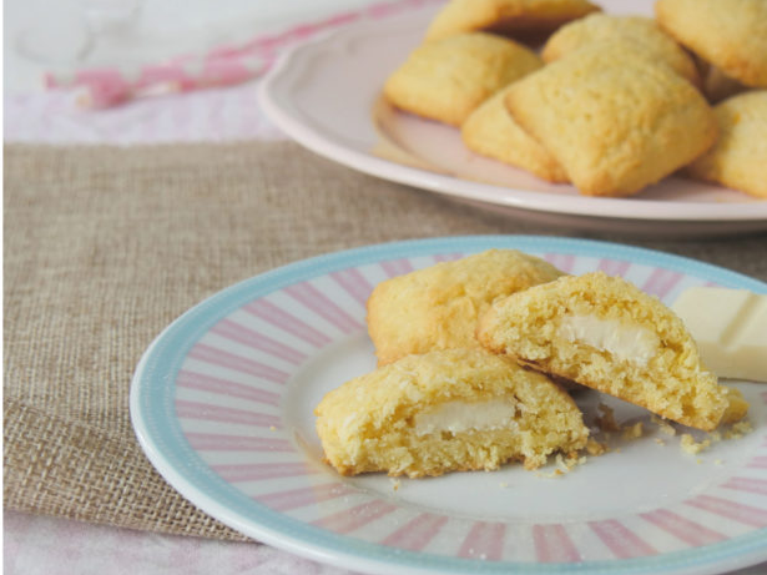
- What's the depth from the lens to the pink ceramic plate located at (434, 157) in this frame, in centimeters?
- Approximately 61.5 cm
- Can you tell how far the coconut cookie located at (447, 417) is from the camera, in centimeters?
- Approximately 41.2 cm
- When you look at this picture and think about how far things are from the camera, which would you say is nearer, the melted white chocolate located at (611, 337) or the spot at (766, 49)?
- The melted white chocolate located at (611, 337)
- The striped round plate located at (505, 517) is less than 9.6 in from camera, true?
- No
